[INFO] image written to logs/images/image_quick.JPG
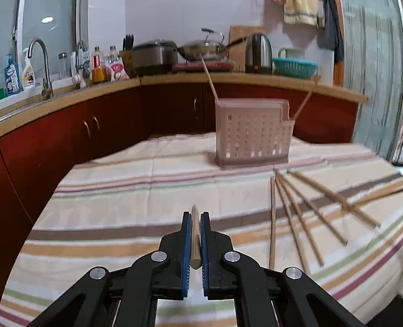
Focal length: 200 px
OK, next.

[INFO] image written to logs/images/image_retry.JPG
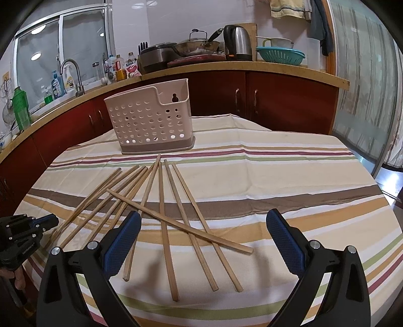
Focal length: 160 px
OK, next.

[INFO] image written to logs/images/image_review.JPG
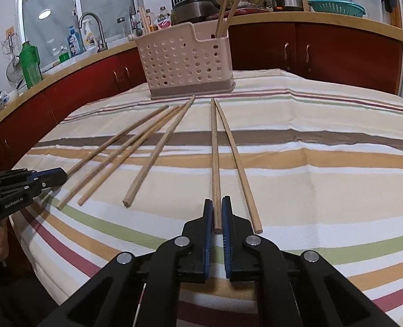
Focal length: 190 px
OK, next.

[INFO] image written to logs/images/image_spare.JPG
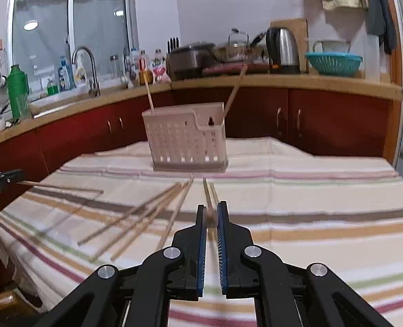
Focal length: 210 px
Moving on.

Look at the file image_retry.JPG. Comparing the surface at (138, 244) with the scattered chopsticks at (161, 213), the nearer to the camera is the surface at (138, 244).
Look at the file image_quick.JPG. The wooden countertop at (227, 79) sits 80 centimeters from the camera.
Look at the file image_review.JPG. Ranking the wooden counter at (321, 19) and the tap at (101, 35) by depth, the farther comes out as the tap.
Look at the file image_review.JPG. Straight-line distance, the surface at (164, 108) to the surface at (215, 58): 13 centimeters.
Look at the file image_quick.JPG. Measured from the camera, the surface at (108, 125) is 80 centimeters away.
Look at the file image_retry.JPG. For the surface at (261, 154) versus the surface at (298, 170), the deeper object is the surface at (261, 154).
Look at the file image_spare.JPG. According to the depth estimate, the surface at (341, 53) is 67 centimeters from the camera.
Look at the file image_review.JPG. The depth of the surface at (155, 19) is 105 centimeters.
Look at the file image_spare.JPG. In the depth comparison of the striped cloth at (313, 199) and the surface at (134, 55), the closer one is the striped cloth at (313, 199).
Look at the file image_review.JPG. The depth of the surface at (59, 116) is 68 centimeters.
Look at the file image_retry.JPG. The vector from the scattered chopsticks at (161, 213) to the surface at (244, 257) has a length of 12 centimeters.
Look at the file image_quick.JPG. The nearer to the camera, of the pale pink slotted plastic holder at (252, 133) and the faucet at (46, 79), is the pale pink slotted plastic holder.
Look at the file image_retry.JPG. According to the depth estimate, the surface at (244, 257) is 14 centimeters from the camera.
